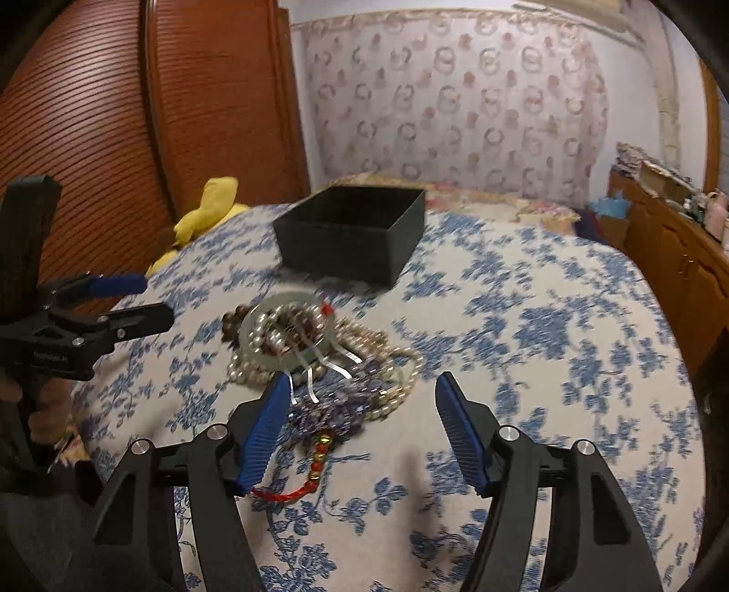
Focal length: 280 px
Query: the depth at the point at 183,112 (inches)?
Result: 25.5 inches.
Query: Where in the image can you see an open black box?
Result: 351,234
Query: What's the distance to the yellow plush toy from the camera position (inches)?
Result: 24.9 inches.
